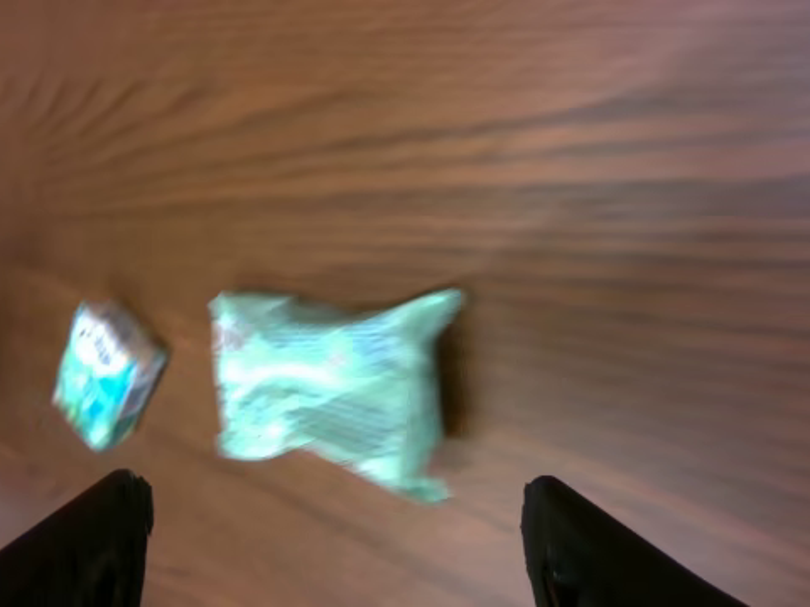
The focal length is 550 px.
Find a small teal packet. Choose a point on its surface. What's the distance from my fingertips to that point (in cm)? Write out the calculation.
Where the fingertips would meet: pixel (346, 502), depth: about 9.5 cm
Small teal packet: pixel (113, 354), depth: about 28.9 cm
Forward = object depth - fingertip depth = 28.9 - 9.5 = 19.4 cm
Right of the fingertips: about -12.4 cm
Down from the fingertips: about -0.6 cm
Straight-line distance = sqrt(forward^2 + right^2 + down^2) = sqrt(19.4^2 + (-12.4)^2 + (-0.6)^2) = 23.0 cm
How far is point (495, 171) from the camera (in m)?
0.19
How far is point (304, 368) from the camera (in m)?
0.22
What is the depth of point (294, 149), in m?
0.23
